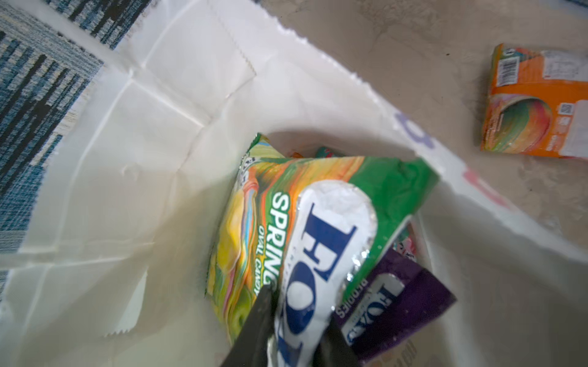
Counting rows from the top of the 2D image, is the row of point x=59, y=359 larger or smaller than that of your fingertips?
Larger.
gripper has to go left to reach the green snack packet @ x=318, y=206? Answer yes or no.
No.
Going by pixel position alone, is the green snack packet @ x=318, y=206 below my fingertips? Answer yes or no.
No.
